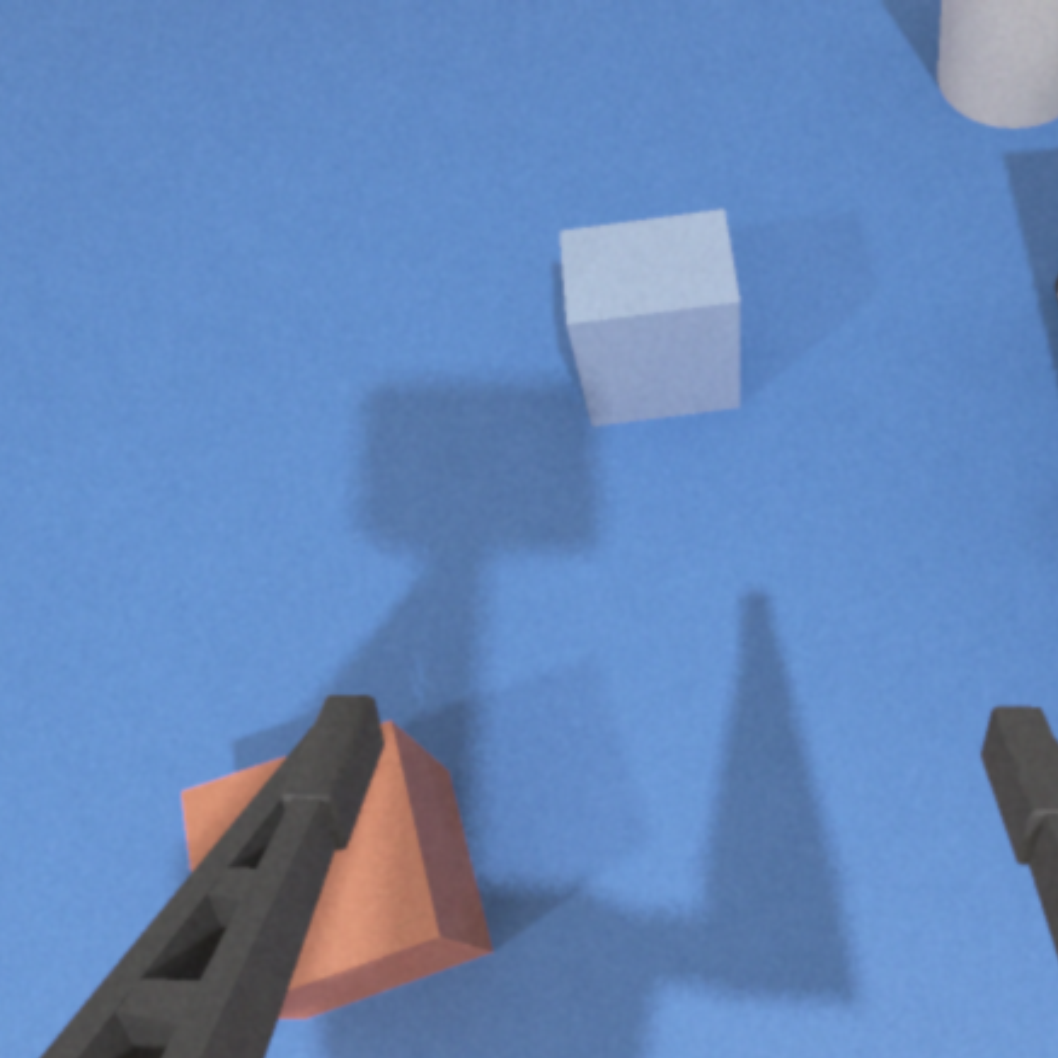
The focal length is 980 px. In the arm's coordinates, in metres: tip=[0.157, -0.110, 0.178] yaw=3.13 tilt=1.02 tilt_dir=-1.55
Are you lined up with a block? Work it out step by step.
Block: pixel (374, 887)
Going straight down, the gripper lands at: (709, 874)
Error right in the picture ≈ -0.068 m
Error up in the picture ≈ -0.010 m
Picture right, in the arm's axes = (cos(yaw), sin(yaw)) = (cos(3.13), sin(3.13)) = (-1.000, 0.012)
Picture up, in the arm's axes = (-sin(yaw), cos(yaw)) = (-0.012, -1.000)
Move = error right · picture right + error up · picture up = -0.068 · (-1.000, 0.012) + (-0.010) · (-0.012, -1.000) = (0.068, 0.009) m
Goal = tip + move = (0.157, -0.110) + (0.068, 0.009) = (0.225, -0.101) m
Length of the move = √(0.068² + 0.009²) = 0.069 m
Lined up (within 0.02 m)? 0.069 ≥ 0.02, so no
